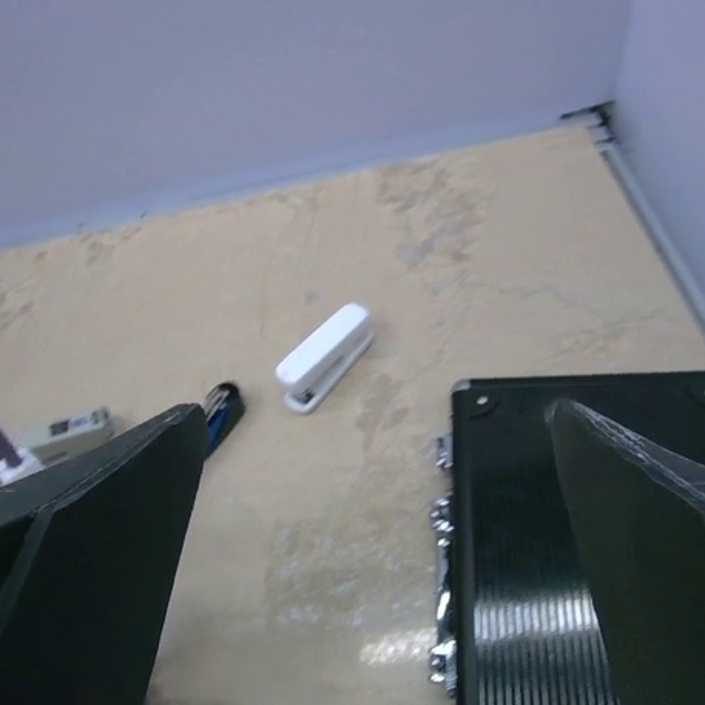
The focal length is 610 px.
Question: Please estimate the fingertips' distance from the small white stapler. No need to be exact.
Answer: 363 mm

